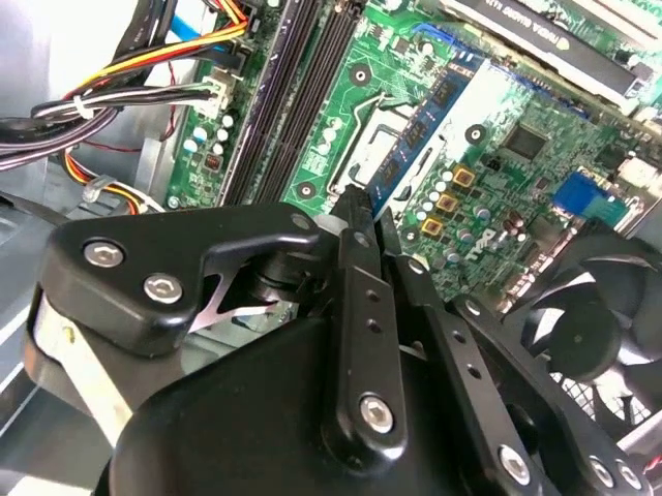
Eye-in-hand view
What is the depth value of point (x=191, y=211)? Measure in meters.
0.098 m.

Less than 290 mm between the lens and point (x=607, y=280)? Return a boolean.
True

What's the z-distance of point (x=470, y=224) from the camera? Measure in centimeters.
26.9 cm.

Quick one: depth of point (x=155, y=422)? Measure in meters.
0.057 m.

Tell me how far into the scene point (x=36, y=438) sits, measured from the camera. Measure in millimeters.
221 mm.

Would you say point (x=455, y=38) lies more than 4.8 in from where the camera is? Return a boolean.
True

